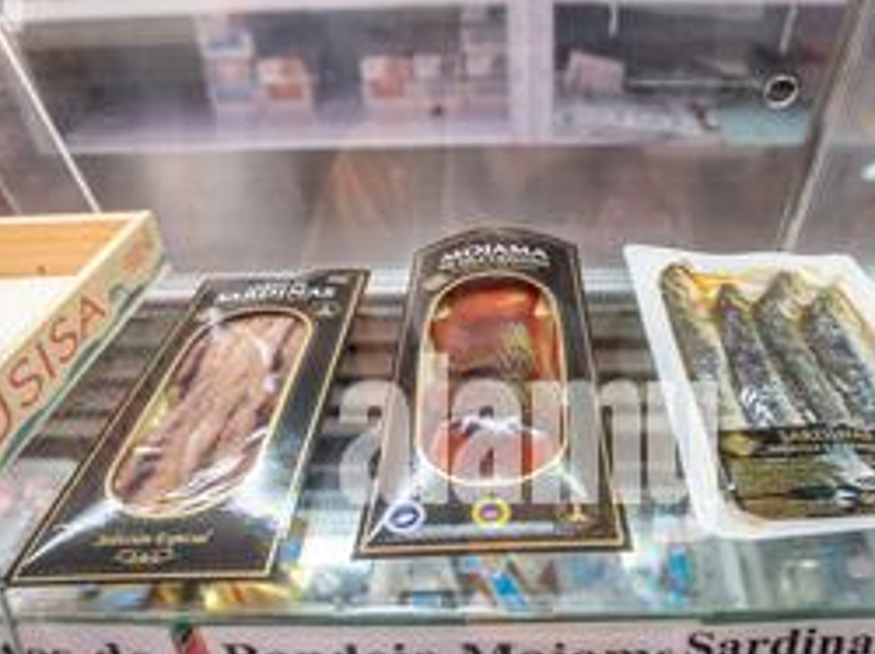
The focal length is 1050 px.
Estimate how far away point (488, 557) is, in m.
0.346
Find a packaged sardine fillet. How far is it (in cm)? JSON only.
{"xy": [813, 400], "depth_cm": 39.6}
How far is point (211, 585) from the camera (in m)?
0.338
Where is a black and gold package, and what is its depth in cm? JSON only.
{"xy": [204, 442], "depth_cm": 38.7}
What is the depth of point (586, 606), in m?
0.344
